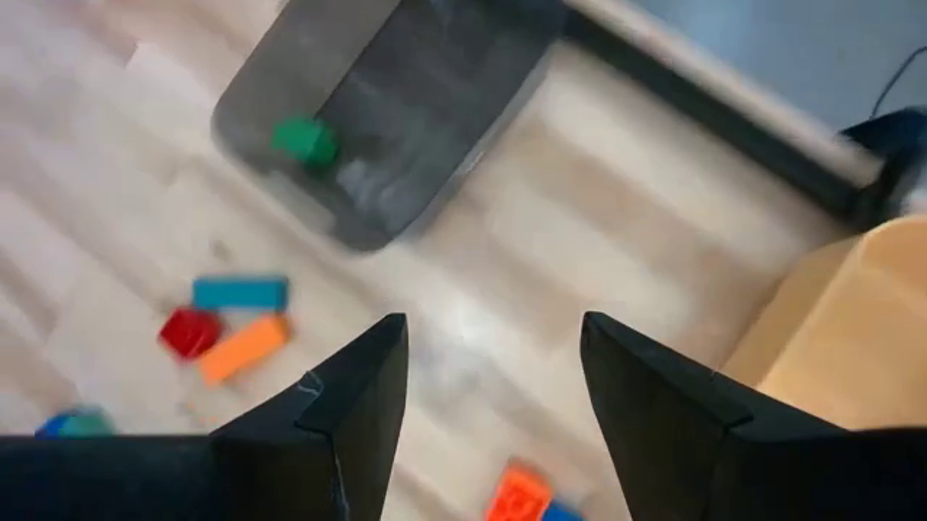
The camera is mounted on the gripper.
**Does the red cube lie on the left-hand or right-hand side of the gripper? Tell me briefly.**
Left.

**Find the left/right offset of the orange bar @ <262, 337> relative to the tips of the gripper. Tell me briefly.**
Probably 6.3 in left.

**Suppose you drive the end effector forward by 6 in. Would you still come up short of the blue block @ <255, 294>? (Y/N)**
Y

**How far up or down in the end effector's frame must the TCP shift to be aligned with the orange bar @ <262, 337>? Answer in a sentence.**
Shift 4.8 in down.

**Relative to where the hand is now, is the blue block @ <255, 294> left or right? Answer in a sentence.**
That's left.

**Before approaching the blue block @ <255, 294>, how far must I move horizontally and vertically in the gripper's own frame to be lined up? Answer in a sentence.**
It's 6.5 in left and 3.6 in down.

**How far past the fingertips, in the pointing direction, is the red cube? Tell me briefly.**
Looks like 8.4 in.

